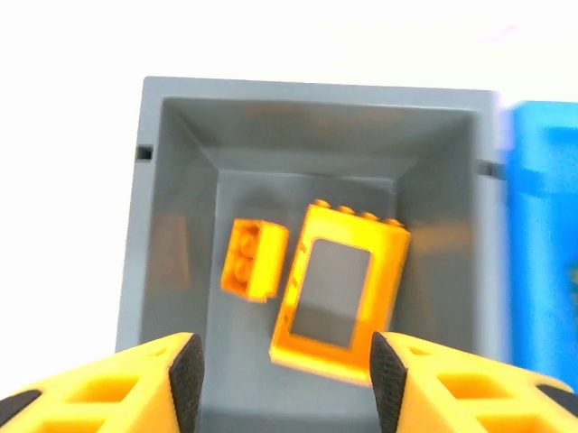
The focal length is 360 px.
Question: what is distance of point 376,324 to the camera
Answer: Around 235 millimetres

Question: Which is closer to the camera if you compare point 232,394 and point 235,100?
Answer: Point 235,100

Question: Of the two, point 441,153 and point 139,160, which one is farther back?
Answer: Point 441,153

